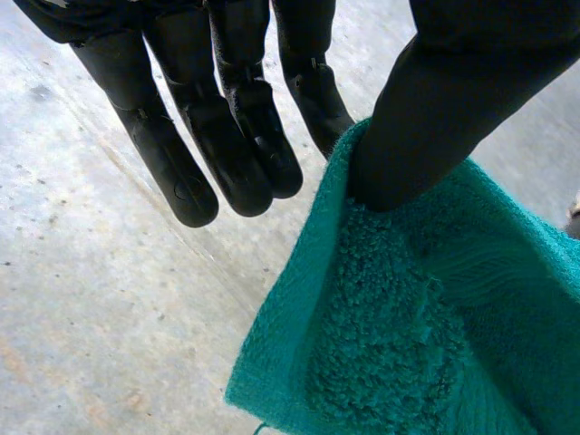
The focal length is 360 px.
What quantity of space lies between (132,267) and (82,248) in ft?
0.327

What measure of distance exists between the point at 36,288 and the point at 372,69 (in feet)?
3.282

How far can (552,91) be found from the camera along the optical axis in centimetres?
111.1

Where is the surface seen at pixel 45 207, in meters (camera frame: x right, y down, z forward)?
(-0.470, -0.026, 0.677)

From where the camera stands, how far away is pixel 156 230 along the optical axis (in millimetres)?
713

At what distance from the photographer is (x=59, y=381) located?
22.85 inches

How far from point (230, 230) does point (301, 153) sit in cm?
26.8

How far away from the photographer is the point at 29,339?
0.592 m

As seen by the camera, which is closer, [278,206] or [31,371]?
[31,371]

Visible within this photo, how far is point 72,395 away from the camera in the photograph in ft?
1.894

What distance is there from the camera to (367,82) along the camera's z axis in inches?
40.72

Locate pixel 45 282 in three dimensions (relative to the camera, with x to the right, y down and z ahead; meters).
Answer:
(-0.438, 0.110, 0.630)

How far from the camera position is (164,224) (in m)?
0.723

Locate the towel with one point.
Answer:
(426, 327)

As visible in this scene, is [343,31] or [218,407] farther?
[343,31]

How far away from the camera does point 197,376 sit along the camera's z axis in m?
0.634

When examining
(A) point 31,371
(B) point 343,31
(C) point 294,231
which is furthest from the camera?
(B) point 343,31

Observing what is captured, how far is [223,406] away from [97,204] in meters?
0.456
